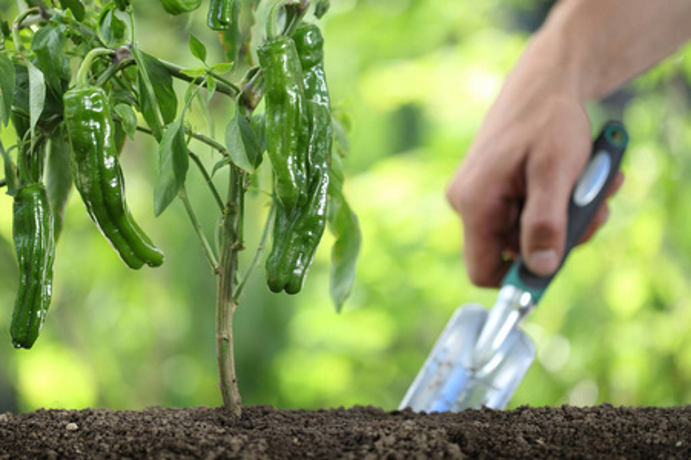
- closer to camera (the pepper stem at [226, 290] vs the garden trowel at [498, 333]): the pepper stem
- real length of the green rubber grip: 131 mm
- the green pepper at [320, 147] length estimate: 121 mm
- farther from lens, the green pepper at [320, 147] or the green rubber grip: the green rubber grip
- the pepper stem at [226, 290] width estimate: 7 mm
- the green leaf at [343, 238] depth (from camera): 624 mm
